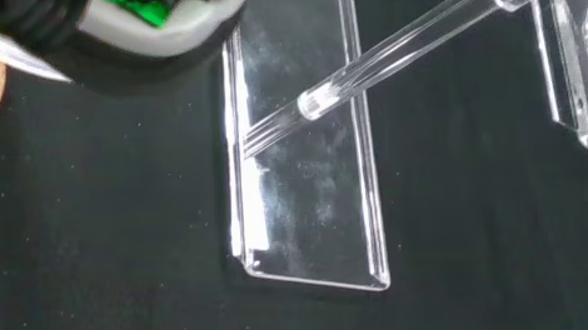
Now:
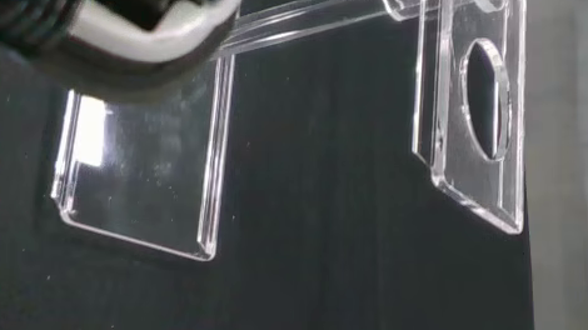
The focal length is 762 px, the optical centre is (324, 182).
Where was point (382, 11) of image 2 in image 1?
[494, 7]
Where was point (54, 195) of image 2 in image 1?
[235, 253]
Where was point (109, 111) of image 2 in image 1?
[265, 169]
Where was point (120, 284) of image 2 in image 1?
[311, 324]
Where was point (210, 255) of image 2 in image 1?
[386, 284]
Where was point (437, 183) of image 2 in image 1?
[586, 143]
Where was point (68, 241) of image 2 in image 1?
[256, 292]
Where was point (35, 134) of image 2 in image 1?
[208, 202]
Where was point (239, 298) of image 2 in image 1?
[424, 321]
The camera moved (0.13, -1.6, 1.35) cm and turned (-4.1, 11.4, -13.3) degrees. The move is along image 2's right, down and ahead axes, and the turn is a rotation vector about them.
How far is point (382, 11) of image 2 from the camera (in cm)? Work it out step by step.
Same point in image 1: (494, 7)
Lens distortion: small
Corrected for the turn = (494, 7) rotated by (4.1, -11.4, 13.3) degrees = (384, -19)
Parallax in y = -19 - 11 = -30 px
Pixels from centre = -19 - 182 = -201 px
Depth = (focal length · move down - pixels from centre · move ahead) / parallax = (762 · (-1.6) - (-201) · 1.35) / (-30) = (-1219.2 - (-271.35)) / (-30) = -947.85 / (-30) = 31.6 cm
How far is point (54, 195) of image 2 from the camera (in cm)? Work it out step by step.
Same point in image 1: (235, 253)
Lens distortion: small
Corrected for the turn = (235, 253) rotated by (4.1, -11.4, 13.3) degrees = (69, 159)
Parallax in y = 159 - 195 = -36 px
Pixels from centre = 159 - 182 = -23 px
Depth = (focal length · move down - pixels from centre · move ahead) / parallax = (762 · (-1.6) - (-23) · 1.35) / (-36) = (-1219.2 - (-31.05)) / (-36) = -1188.15 / (-36) = 33.0 cm
